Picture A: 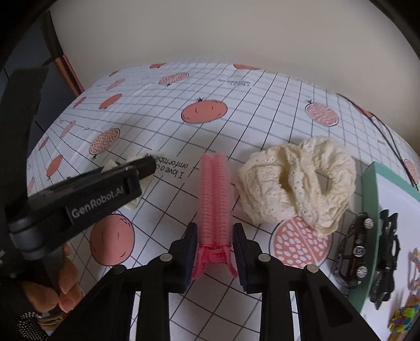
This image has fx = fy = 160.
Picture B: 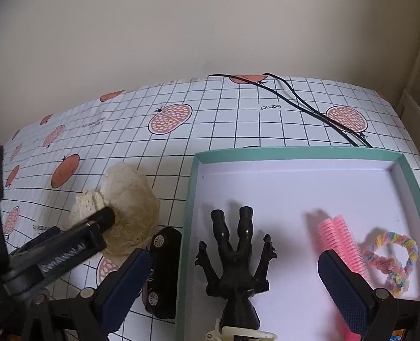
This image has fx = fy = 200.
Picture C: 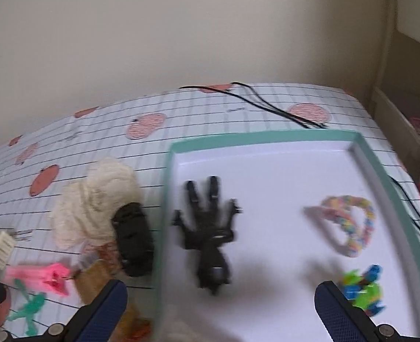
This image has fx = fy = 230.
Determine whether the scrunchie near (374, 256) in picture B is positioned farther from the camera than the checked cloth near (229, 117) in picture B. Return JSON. {"value": false}
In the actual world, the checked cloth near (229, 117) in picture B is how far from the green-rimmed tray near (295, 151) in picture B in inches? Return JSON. {"value_in": 4.6}
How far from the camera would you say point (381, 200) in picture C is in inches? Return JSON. {"value_in": 7.6}
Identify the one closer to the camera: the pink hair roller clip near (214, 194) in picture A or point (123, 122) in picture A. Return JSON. {"value": "pink hair roller clip near (214, 194) in picture A"}
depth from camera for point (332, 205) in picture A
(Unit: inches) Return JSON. {"value_in": 4.7}
